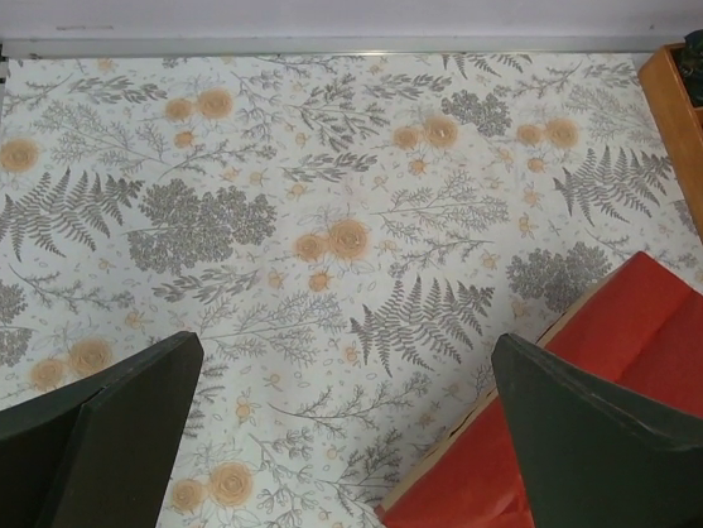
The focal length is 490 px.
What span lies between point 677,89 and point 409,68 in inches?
12.07

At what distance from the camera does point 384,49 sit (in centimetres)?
60.0

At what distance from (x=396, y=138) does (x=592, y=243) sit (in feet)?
0.815

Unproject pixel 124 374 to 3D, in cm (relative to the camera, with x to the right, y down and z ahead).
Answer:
(-4.9, 2.4, 10.6)

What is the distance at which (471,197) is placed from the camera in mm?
548

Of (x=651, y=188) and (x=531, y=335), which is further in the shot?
(x=651, y=188)

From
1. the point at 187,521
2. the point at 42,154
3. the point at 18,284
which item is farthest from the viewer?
the point at 42,154

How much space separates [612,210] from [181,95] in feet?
1.668

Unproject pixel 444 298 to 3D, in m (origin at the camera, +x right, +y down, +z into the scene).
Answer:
(0.098, 0.036, 0.511)

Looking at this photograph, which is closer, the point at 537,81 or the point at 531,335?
the point at 531,335

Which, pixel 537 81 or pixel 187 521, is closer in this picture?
pixel 187 521

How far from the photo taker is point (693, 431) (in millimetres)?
74

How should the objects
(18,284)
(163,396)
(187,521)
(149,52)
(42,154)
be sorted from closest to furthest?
(163,396), (187,521), (18,284), (42,154), (149,52)

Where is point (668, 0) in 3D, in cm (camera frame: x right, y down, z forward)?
(38.2, -31.7, 59.0)

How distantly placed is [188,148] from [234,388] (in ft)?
0.870

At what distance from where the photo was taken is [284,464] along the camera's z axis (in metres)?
0.452

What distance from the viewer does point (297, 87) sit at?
576 millimetres

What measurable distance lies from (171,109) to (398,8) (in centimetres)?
28.5

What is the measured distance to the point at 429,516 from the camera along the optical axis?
331 millimetres

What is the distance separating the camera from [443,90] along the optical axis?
58.8 centimetres

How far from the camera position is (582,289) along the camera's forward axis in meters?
0.523

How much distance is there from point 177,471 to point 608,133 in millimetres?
601

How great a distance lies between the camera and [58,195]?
51.7 centimetres
